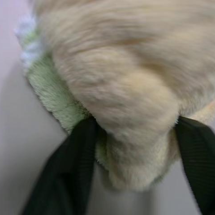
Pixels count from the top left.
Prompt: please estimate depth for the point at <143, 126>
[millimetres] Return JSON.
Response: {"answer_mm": 71}

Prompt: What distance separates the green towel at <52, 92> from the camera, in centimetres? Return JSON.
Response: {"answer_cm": 10.6}

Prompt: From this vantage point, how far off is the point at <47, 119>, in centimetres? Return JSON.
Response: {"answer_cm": 11.2}

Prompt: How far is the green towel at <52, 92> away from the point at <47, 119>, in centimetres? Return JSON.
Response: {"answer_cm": 1.8}

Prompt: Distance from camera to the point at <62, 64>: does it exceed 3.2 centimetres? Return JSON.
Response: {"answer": true}

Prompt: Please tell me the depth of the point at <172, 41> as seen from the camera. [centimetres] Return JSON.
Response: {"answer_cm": 6.2}

